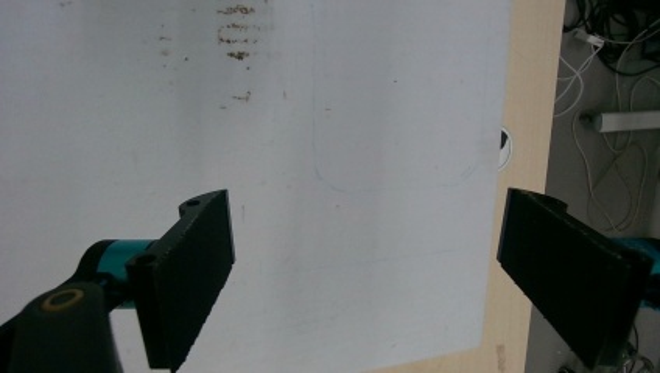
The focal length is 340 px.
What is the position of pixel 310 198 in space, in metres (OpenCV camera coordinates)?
(-0.017, 0.011, 0.308)

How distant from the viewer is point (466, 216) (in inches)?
14.17

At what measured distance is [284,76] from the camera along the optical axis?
28.4cm

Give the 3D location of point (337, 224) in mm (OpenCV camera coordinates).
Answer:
(7, 36, 320)

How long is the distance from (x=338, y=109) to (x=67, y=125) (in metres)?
0.209

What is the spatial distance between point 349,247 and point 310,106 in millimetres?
138

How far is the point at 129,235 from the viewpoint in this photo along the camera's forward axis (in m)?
0.271

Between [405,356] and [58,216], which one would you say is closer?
[58,216]

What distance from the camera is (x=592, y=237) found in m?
0.073

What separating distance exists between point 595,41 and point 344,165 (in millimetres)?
1276

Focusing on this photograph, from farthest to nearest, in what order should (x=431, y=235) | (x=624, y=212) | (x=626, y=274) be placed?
1. (x=624, y=212)
2. (x=431, y=235)
3. (x=626, y=274)

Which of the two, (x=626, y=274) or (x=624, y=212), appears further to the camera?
(x=624, y=212)

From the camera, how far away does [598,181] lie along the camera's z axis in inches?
52.10

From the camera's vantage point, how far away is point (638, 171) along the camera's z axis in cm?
137.7

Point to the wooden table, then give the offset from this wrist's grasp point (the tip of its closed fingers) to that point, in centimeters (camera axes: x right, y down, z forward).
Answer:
(528, 94), offset (21.8, -11.2, 27.1)

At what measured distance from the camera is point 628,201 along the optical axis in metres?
1.391

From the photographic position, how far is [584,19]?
1.141 m

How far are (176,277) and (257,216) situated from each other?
232mm
